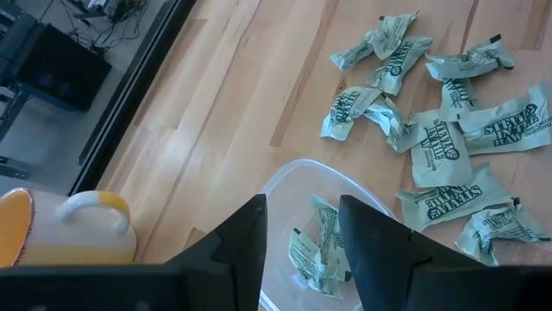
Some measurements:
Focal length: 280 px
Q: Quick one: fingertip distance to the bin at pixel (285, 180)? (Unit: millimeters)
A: 128
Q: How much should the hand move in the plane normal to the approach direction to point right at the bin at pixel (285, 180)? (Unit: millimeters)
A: 5 to the left, then 44 down
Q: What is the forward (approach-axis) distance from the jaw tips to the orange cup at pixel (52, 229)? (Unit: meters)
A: 0.081
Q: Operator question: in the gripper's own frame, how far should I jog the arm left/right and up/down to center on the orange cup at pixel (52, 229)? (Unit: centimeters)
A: 18.1 to the left, then 6.7 down
